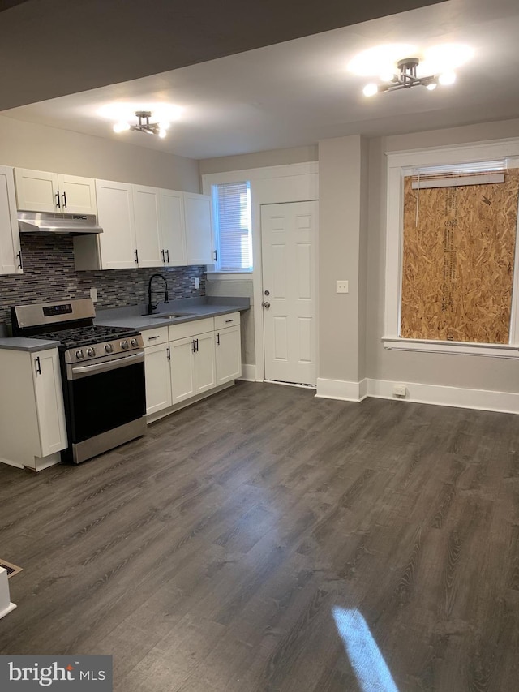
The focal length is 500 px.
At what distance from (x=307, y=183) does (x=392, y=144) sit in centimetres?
88

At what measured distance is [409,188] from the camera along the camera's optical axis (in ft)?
15.3

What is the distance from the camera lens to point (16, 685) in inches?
67.9

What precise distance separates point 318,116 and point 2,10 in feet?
8.77

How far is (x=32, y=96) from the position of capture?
2520 millimetres

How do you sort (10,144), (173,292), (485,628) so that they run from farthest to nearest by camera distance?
(173,292) → (10,144) → (485,628)

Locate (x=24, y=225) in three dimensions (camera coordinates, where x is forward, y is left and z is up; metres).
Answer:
(3.52, 1.64, 0.84)

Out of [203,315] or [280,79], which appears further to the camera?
[203,315]

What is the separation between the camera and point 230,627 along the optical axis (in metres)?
2.01

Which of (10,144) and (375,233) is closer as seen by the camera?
(10,144)

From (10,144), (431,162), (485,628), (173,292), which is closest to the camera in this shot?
(485,628)

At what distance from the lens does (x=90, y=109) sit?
3559 mm

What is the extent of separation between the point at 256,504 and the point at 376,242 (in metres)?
2.94

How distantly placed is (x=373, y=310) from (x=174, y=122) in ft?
8.18

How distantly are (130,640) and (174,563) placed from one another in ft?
1.67

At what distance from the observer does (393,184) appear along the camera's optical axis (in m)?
4.70

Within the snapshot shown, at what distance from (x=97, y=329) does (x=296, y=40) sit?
101 inches

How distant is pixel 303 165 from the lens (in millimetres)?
5055

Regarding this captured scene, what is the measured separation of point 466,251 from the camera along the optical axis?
14.8 ft

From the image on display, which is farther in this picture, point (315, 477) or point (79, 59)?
point (315, 477)

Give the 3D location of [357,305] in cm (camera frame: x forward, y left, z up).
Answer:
(479, -93, 38)

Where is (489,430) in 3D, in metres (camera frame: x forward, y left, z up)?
(4.07, -1.85, -0.68)

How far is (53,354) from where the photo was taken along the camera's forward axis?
3.45 meters
